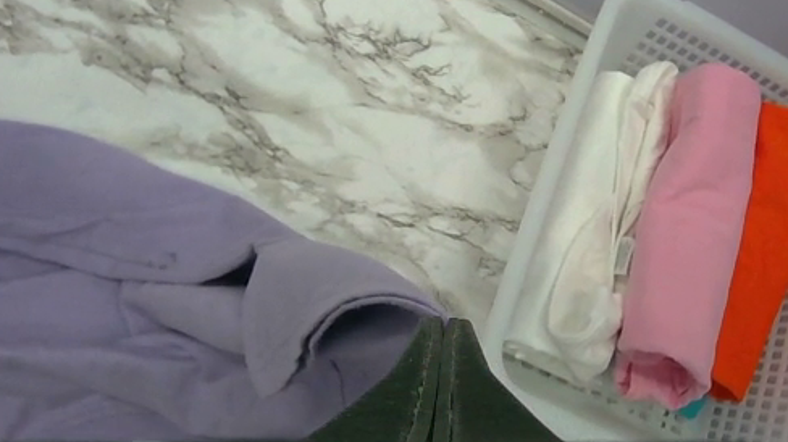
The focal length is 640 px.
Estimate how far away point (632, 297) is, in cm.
44.9
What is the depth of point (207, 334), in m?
0.38
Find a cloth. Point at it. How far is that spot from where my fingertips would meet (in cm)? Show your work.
Where the fingertips would meet: at (446, 334), depth ≈ 14.9 cm
Cloth: at (691, 215), depth ≈ 46.2 cm
Ahead = object depth − fingertip depth = 46.2 − 14.9 = 31.3 cm
Right of the fingertips ≈ 16.6 cm
Down from the fingertips ≈ -4.5 cm
Straight-line distance = √(ahead² + right² + down²) = √(31.3² + 16.6² + (-4.5)²) = 35.7 cm
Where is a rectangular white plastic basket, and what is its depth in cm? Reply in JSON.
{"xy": [641, 28], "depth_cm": 51.7}
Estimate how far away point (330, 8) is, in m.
0.53
